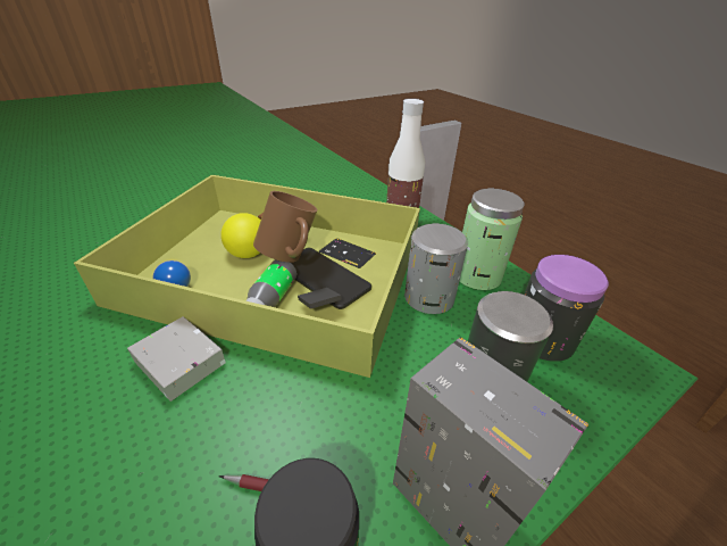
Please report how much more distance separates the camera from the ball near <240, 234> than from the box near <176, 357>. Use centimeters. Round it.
~15 centimetres
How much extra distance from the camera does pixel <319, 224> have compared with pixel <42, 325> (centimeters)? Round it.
~21 centimetres
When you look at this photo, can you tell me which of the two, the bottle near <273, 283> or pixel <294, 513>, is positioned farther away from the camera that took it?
The bottle near <273, 283>
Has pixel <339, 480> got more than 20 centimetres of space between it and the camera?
Yes
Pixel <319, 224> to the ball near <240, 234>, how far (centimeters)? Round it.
~17 centimetres
